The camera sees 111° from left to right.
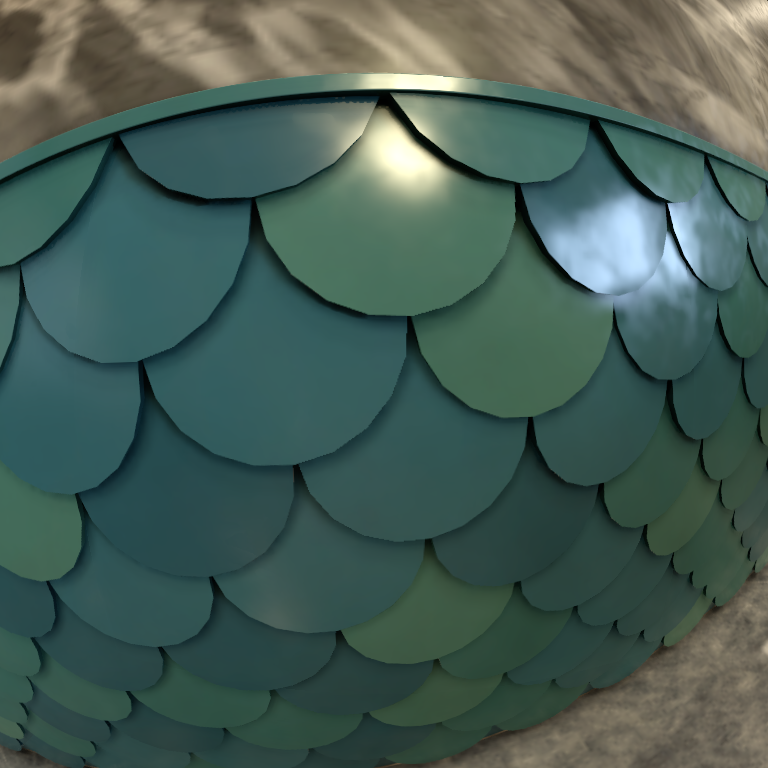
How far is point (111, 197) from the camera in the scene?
0.16m

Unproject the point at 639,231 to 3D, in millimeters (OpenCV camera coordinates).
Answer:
(186, -111, 231)

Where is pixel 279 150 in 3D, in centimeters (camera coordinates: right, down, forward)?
(-5.3, -11.9, 17.2)

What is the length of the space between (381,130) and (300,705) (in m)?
0.45

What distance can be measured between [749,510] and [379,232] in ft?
2.10

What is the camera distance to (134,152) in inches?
6.04

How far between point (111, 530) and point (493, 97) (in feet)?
1.17

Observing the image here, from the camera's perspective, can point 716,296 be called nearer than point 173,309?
No

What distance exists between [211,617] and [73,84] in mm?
376

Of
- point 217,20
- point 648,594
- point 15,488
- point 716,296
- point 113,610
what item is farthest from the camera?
point 648,594

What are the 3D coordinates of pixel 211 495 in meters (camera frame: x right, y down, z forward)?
(-0.102, 0.066, 0.212)

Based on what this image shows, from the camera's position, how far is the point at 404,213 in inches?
7.73

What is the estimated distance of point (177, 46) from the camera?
15.0 cm

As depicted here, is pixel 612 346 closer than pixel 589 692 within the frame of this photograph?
Yes

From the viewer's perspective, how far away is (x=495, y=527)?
26.2 cm

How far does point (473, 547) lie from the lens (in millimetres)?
260

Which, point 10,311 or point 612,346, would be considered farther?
point 612,346

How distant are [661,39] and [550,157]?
246 mm

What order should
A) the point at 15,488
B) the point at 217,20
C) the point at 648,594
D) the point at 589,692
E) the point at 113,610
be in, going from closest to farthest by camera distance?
the point at 217,20
the point at 15,488
the point at 113,610
the point at 648,594
the point at 589,692

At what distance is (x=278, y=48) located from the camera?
0.17 m

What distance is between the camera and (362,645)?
10.37 inches

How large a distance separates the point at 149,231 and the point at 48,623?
32.7 centimetres

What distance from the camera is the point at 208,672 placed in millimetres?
244
